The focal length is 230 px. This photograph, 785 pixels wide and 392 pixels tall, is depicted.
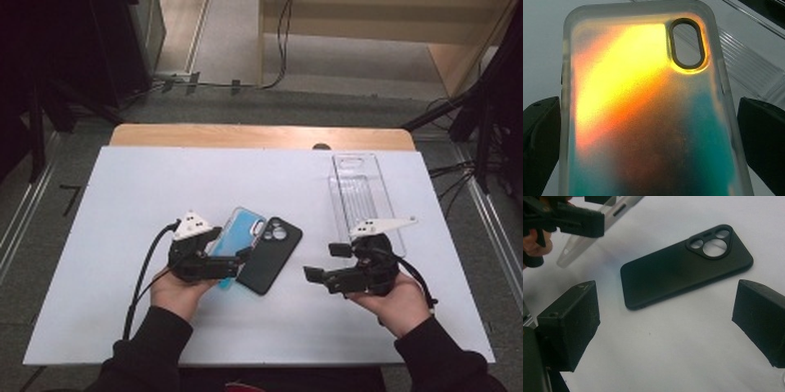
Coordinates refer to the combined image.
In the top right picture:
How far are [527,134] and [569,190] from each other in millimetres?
24

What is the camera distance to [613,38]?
0.095m

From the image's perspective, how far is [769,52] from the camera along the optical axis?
316 millimetres

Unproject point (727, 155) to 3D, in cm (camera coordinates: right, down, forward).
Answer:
(2.5, 2.0, 8.3)

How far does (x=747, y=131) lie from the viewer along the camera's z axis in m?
0.097

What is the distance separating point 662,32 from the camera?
9.9cm

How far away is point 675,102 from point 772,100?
25.3cm

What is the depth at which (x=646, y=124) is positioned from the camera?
8.5cm

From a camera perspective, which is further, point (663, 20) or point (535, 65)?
point (535, 65)

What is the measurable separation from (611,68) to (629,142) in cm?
3.0

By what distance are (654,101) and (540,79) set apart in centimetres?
16.1

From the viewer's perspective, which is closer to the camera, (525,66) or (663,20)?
(663,20)

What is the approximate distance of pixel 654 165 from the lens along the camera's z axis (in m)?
0.080

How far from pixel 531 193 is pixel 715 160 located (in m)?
0.062

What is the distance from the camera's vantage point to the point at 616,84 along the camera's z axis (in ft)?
0.293

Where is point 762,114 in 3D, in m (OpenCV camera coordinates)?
(0.039, 0.006, 0.090)

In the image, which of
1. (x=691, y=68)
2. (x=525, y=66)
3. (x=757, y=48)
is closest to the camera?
(x=691, y=68)

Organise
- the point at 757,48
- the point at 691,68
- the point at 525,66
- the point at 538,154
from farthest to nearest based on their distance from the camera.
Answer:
the point at 757,48 > the point at 525,66 > the point at 691,68 > the point at 538,154

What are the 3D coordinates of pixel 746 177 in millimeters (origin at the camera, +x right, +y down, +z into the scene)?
(32, 28, 83)

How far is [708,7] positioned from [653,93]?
46 mm

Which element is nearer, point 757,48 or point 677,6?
point 677,6

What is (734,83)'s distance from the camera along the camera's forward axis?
301 mm

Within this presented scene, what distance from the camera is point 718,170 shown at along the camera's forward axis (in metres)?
0.081
